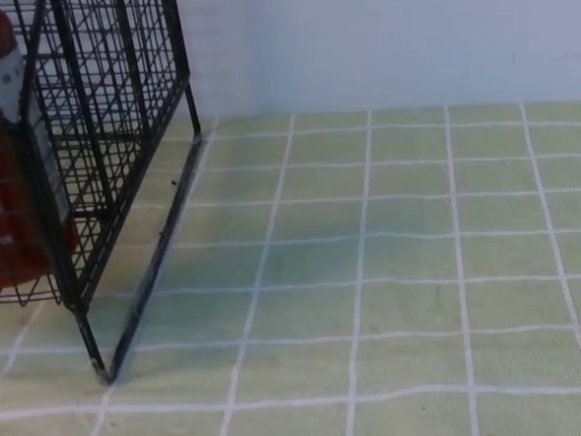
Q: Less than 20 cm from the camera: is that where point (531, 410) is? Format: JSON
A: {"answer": false}
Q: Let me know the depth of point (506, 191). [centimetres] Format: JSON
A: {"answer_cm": 49.5}
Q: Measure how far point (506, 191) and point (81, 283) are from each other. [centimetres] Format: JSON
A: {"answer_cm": 23.5}
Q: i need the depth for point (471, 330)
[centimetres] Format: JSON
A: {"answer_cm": 39.4}
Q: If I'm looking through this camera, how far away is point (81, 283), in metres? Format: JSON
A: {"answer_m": 0.392}
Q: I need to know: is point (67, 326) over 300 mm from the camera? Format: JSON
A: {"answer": true}
